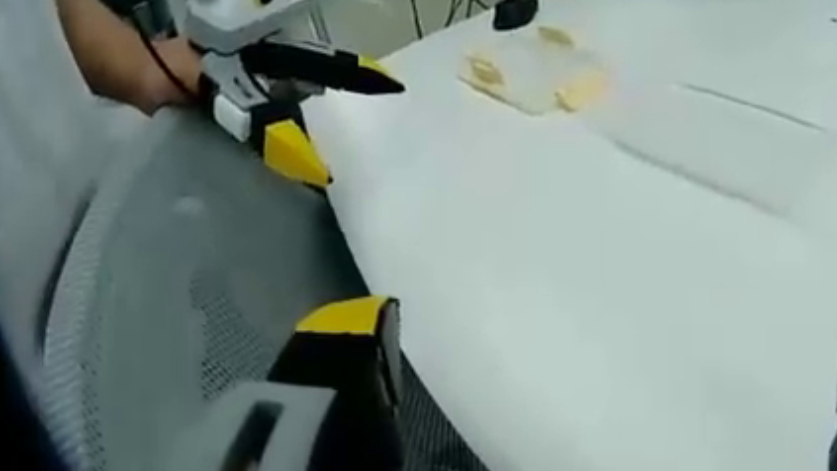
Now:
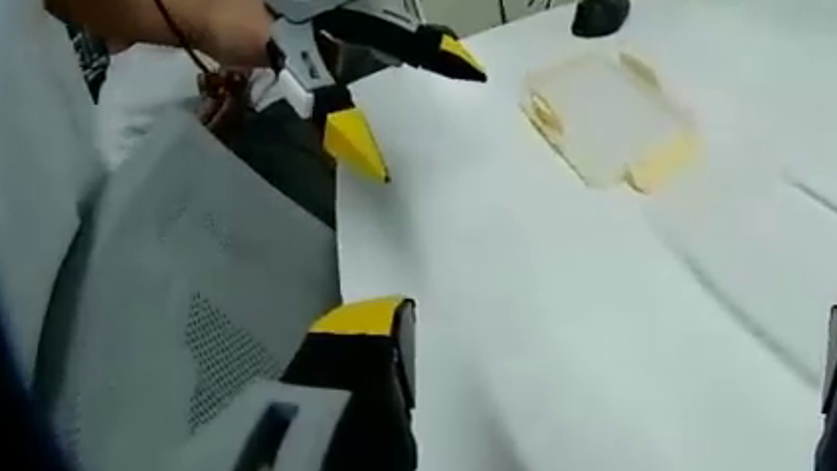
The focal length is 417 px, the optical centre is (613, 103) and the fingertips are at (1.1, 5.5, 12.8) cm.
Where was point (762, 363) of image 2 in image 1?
[694, 193]
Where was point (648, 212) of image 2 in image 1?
[582, 120]
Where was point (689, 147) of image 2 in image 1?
[606, 78]
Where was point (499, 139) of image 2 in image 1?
[442, 104]
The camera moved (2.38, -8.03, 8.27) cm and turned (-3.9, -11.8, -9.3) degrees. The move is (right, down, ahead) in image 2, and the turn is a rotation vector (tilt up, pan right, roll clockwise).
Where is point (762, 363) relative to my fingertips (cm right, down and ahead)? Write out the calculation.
Match in image 1: (694, 193)
Lens distortion: too large to triangulate
Depth by eye ≈ 17.7 cm
Right of the camera ≈ 7.8 cm
Down from the camera ≈ 13.6 cm
Offset = (right, down, depth) - fingertips = (7.8, 13.6, 17.7) - (1.1, 5.5, 12.8) = (6.7, 8.1, 4.9) cm
Between the fingers? no
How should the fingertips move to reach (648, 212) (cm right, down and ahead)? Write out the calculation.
Match in image 1: (582, 120)
Lens distortion: small
Without the rotation = (582, 120) rotated by (3.9, 11.8, 9.3) degrees = (668, 93)
Disparity in y = 93 - 212 = -119 px
Pixels from centre = 93 - 103 = -10 px
Depth = (focal length · move down - pixels from centre · move ahead) / disparity = (417 · (-8.03) - (-10) · 8.27) / (-119) = (-3348.51 - (-82.7)) / (-119) = -3265.81 / (-119) = 27.4 cm
Right of the camera ≈ 2.3 cm
Down from the camera ≈ 7.4 cm
Offset = (right, down, depth) - fingertips = (2.3, 7.4, 27.4) - (1.1, 5.5, 12.8) = (1.2, 1.9, 14.6) cm
Between the fingers? no
